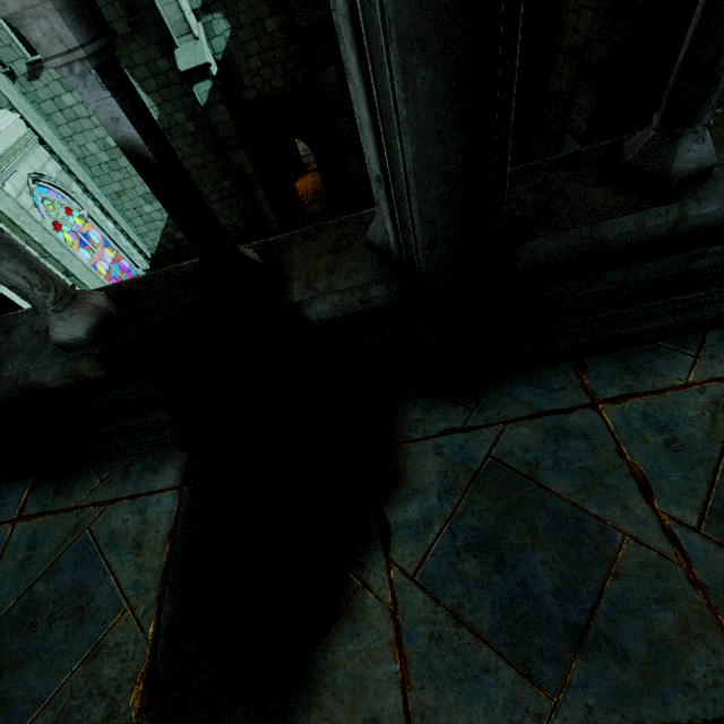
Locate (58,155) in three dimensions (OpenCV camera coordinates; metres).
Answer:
(-9.01, -6.12, 10.73)

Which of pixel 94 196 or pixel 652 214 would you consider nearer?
pixel 652 214

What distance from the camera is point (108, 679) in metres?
1.95

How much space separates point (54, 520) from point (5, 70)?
523 inches

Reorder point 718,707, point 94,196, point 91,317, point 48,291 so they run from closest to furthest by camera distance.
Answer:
point 718,707
point 48,291
point 91,317
point 94,196

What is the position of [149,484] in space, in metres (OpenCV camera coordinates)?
(-1.52, 0.88, 2.59)

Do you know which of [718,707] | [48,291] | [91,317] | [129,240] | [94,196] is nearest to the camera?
[718,707]

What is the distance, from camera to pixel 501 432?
2.20 meters

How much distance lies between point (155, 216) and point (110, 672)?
46.5 ft

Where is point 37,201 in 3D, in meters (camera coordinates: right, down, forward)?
(-9.25, -4.57, 10.34)

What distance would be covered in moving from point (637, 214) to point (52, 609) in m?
3.90

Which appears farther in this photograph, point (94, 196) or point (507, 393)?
point (94, 196)

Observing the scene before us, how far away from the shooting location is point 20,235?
9320 mm

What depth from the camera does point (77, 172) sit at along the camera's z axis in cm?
1129

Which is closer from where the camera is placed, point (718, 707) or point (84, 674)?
point (718, 707)

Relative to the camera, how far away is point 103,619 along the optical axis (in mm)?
2133

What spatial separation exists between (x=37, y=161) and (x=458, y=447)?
14147 millimetres

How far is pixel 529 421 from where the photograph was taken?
7.21 ft

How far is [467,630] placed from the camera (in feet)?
5.60

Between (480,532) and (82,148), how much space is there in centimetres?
1501

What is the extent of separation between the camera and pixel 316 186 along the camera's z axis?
1468 centimetres

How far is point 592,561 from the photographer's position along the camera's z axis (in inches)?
68.6

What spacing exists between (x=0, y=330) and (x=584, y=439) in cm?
374
